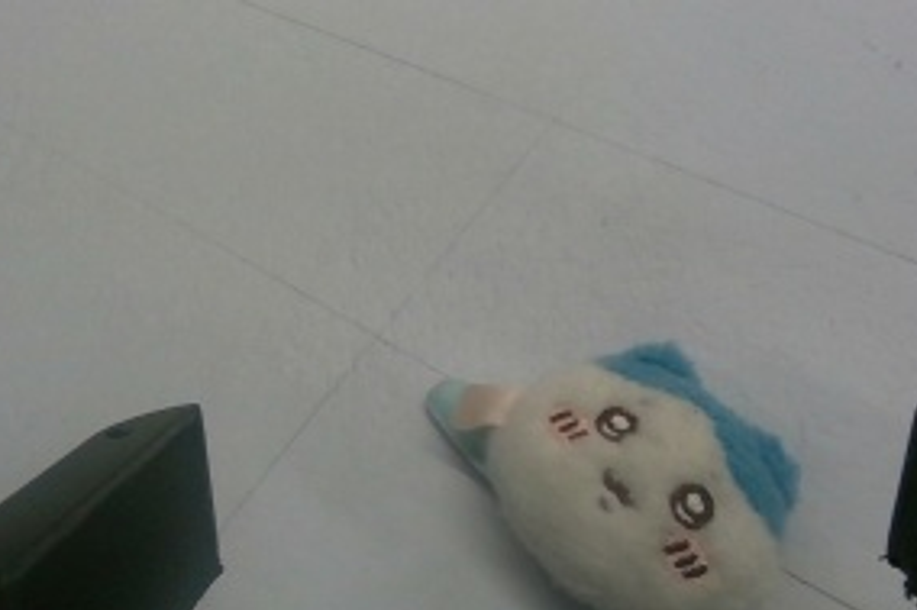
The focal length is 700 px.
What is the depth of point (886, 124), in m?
0.210
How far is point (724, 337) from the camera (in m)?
0.185
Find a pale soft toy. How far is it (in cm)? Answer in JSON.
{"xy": [640, 482], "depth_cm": 13.3}
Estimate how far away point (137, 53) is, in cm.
26.6
